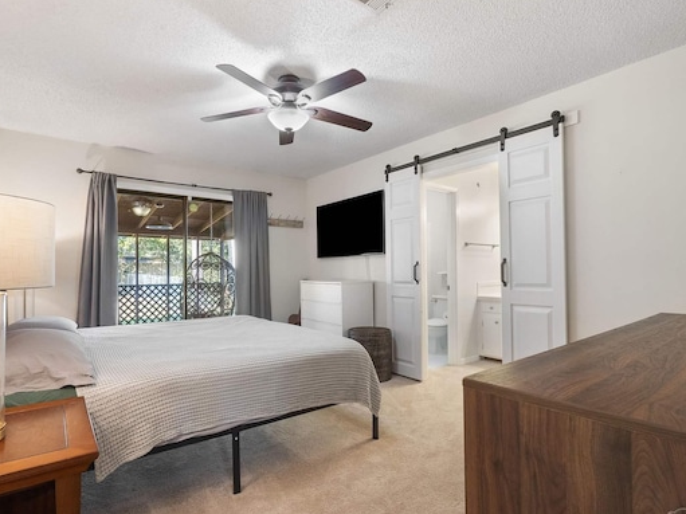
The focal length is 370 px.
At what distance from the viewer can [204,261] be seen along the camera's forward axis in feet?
14.9

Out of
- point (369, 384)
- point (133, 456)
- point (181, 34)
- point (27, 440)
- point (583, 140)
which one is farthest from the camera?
point (583, 140)

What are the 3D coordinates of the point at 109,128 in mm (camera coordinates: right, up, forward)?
(-2103, 1156, 3197)

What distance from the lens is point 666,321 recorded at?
1710mm

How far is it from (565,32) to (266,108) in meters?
1.80

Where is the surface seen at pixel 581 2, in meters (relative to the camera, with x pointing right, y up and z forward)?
(1.16, 1.25, 1.98)

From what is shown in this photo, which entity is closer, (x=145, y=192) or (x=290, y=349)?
(x=290, y=349)

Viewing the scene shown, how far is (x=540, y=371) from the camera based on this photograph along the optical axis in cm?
83

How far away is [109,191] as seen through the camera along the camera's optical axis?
143 inches

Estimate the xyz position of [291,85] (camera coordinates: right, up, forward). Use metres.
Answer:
(-0.34, 1.10, 2.40)

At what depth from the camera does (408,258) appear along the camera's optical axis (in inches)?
156

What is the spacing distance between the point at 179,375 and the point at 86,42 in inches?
75.6

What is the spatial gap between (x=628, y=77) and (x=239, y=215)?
12.3 ft

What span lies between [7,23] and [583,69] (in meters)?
3.43

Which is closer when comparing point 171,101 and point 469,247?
point 171,101

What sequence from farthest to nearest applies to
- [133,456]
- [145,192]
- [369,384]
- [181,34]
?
1. [145,192]
2. [369,384]
3. [181,34]
4. [133,456]

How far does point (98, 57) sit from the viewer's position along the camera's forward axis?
7.07ft

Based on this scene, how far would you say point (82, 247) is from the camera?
3.51 metres

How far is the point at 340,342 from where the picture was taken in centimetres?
241

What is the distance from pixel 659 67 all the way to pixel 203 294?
4.49 metres

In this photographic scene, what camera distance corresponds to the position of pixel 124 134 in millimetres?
3371

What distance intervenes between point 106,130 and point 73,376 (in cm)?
264

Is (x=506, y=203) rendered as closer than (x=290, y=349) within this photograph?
No
